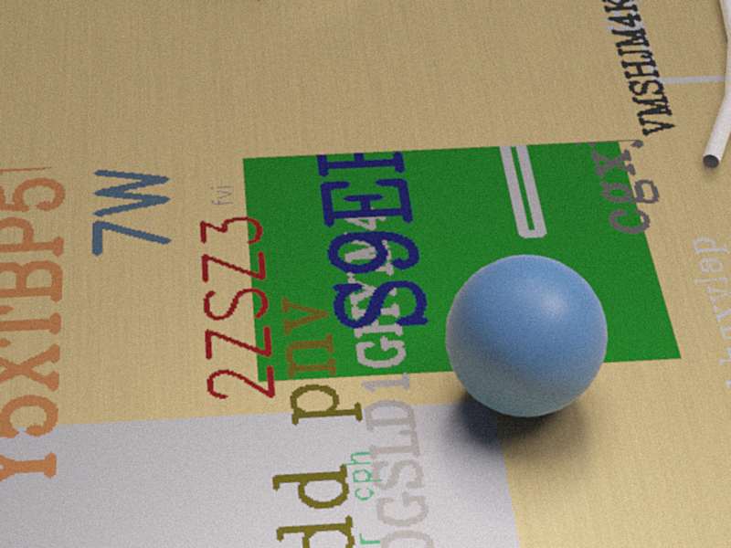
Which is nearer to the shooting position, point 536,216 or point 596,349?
point 596,349

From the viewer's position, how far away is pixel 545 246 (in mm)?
599

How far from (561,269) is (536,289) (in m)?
0.012

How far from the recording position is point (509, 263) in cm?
53.1

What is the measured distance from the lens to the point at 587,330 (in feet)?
1.717

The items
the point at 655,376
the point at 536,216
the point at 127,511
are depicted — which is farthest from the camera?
the point at 536,216

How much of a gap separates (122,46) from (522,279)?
0.672 ft

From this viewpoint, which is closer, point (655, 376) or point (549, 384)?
point (549, 384)

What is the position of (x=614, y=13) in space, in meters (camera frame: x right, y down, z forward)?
(0.084, -0.088, 0.688)

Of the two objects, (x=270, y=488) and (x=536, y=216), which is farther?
(x=536, y=216)

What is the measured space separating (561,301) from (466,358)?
1.13 inches

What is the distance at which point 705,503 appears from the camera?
52.4 centimetres

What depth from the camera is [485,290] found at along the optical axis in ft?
1.725

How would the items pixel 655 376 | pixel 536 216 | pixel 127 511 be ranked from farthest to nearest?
pixel 536 216, pixel 655 376, pixel 127 511

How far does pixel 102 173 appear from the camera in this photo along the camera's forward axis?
2.038 feet

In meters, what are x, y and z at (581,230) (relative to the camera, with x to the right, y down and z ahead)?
(0.064, -0.013, 0.604)

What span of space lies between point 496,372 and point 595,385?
45 millimetres

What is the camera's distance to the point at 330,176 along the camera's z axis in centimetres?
62.1

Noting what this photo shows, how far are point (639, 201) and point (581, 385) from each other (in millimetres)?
103

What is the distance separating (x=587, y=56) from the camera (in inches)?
26.36

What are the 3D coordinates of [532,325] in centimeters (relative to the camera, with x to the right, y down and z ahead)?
(4.3, 1.3, 51.8)

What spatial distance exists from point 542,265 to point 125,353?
0.394 feet

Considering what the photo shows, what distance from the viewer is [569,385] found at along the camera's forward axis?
0.525 metres
